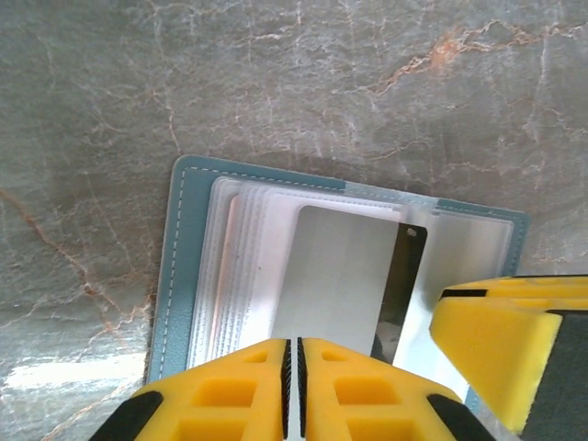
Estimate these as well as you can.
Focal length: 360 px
how far ahead of the gripper tips is the wallet along its axis
3.4 cm

According to the camera on the gripper, do we move up or down to point at the wallet?
up

How far left or right should I steer the arm to line up with the wallet?
0.6 cm to the left

